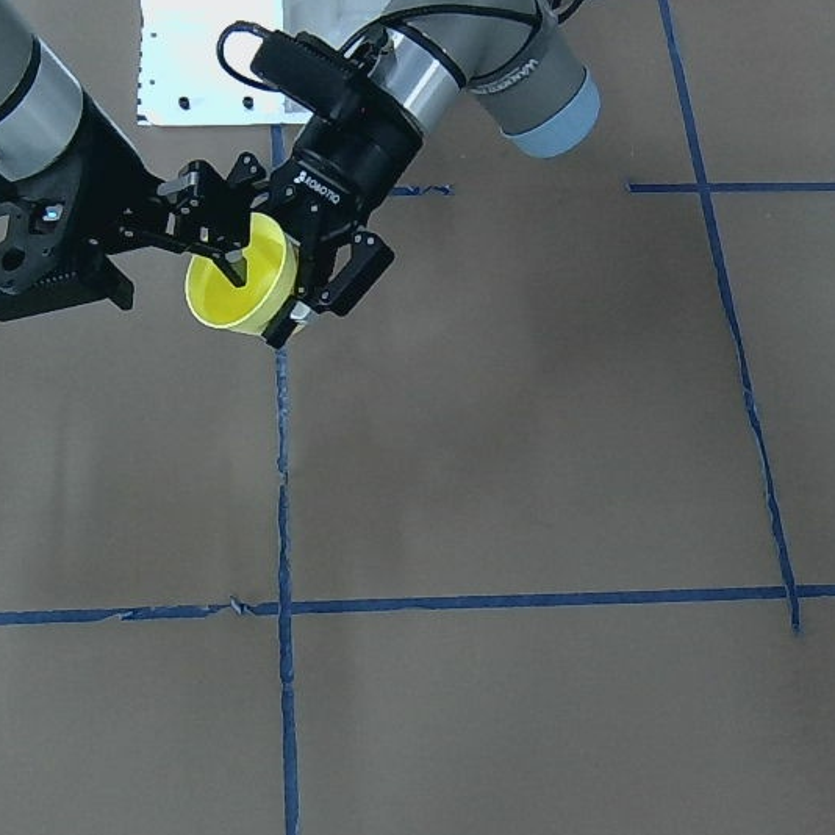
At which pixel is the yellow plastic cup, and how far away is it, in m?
(269, 250), 0.768 m
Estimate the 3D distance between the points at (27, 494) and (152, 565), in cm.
12.1
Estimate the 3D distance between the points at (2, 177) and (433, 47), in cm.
31.1
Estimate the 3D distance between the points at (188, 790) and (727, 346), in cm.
59.2
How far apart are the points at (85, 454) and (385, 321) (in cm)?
28.2
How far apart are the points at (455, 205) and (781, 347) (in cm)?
32.0
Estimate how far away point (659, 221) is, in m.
1.007
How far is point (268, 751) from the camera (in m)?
0.792
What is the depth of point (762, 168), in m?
1.031
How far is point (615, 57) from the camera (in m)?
1.081
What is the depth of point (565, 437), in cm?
90.9
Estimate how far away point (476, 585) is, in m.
0.848
